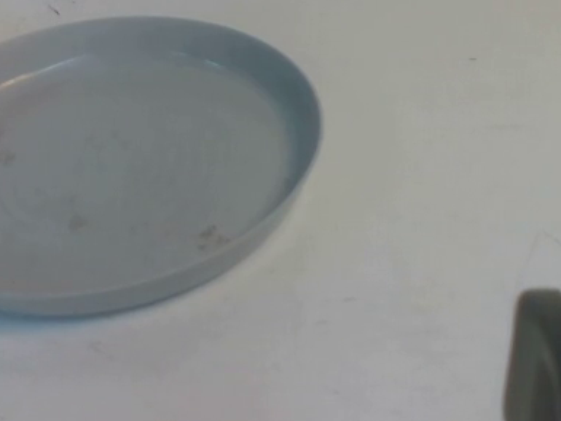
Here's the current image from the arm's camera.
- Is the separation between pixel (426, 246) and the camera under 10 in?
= No
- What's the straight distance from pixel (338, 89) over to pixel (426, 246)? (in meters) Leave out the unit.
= 0.112
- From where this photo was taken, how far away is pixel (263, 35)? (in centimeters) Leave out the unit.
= 46.3
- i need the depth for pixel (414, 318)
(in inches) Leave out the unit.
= 12.4
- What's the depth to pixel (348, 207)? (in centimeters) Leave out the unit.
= 36.0
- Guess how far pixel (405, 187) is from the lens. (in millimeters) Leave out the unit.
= 368
